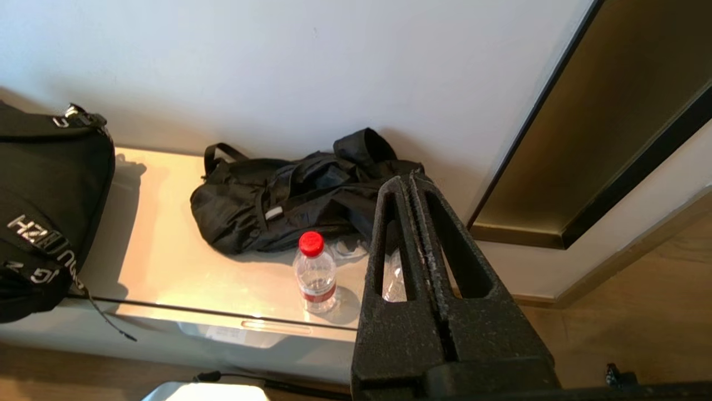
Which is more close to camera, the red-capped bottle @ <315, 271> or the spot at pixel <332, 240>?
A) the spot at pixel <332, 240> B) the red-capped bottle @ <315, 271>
B
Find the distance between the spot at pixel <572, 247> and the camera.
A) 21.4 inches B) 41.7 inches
B
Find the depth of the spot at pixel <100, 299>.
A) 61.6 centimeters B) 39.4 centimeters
A
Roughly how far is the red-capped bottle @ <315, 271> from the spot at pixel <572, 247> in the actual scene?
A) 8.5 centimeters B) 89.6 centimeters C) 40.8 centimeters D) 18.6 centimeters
B
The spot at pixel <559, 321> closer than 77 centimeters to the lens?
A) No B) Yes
A
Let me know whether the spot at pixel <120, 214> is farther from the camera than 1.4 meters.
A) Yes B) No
B
